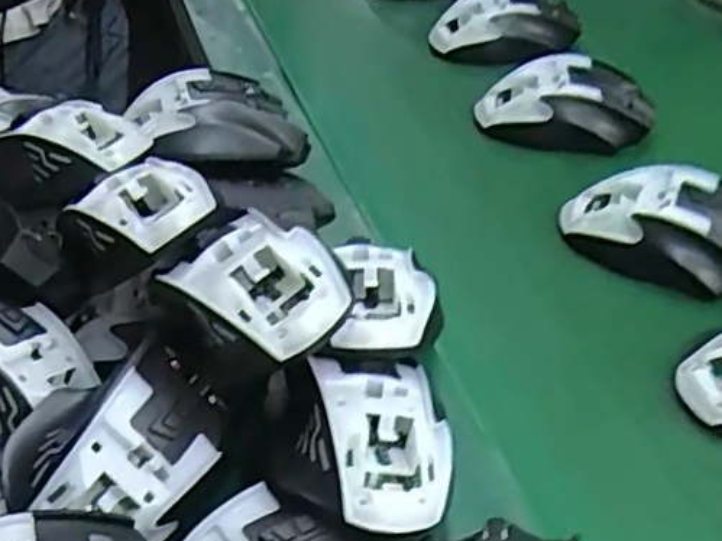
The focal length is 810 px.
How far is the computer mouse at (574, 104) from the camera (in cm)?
55.4
